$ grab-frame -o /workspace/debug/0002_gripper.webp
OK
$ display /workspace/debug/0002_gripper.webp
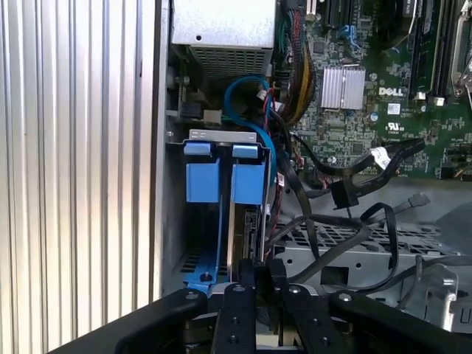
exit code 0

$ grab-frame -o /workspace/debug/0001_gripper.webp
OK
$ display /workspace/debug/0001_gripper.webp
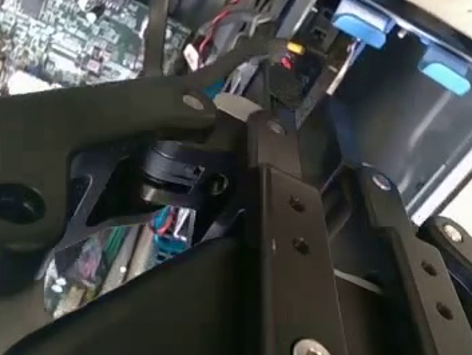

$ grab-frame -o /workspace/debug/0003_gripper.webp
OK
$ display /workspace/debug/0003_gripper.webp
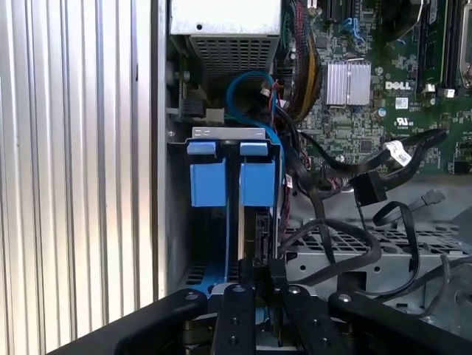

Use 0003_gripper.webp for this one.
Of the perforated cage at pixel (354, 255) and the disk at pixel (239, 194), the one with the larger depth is the perforated cage.
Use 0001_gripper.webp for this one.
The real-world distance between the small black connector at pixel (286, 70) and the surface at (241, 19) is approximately three inches.
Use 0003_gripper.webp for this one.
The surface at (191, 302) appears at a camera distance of four inches.
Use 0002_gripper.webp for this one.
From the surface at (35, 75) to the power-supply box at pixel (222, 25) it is twelve inches.
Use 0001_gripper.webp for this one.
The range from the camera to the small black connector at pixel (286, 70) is six inches.
